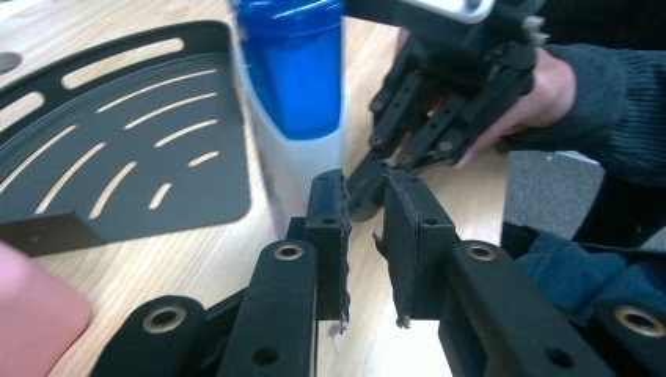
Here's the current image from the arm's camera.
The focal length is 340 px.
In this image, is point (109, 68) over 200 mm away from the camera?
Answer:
yes
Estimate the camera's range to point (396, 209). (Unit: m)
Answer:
Roughly 0.093 m.
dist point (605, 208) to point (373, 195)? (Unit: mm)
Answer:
Roughly 356 mm.
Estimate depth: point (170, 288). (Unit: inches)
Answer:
That's 8.4 in.
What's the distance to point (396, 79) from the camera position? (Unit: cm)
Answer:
Close to 20.1 cm.
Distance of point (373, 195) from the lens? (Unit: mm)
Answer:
Maybe 194 mm.
